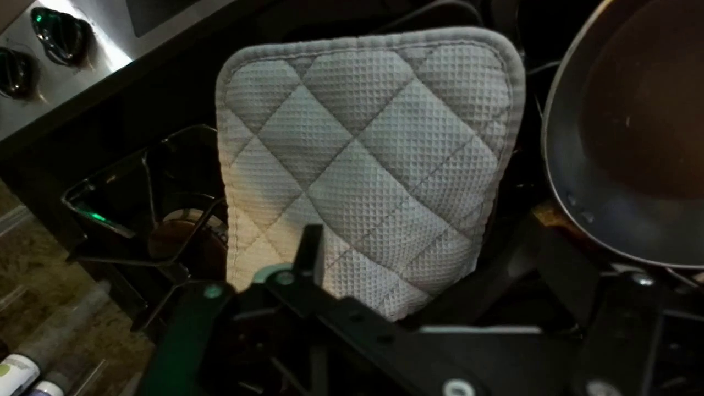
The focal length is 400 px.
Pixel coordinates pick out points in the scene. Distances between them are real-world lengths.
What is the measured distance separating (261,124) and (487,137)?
143 mm

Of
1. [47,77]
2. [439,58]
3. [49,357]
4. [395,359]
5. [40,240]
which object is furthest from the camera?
[49,357]

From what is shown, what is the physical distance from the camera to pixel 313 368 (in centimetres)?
9.8

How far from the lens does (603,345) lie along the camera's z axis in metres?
0.083

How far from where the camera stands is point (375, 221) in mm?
248

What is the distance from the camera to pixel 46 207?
44.6cm

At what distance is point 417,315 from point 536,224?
10.9 centimetres

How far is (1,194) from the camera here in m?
0.462

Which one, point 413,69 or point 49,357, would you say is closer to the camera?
point 413,69

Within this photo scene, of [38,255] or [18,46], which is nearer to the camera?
[18,46]

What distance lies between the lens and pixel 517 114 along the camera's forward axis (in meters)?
0.232

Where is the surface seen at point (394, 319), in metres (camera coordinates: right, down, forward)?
(0.029, 0.089, 0.299)

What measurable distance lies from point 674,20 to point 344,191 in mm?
210

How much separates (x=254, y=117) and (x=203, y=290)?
7.11 inches

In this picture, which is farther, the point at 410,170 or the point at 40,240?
the point at 40,240

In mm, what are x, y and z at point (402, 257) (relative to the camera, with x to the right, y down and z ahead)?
(32, 38, 268)

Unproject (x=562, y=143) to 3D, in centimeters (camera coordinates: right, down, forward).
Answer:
(12.8, -3.5, 24.9)

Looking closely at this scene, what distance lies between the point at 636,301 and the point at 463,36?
17.0cm

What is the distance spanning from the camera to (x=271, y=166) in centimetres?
26.8

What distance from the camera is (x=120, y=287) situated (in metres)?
0.463

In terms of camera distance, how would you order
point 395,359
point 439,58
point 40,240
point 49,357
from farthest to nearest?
1. point 49,357
2. point 40,240
3. point 439,58
4. point 395,359

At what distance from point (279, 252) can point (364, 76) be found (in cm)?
13.1

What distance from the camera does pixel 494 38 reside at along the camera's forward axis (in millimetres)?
224
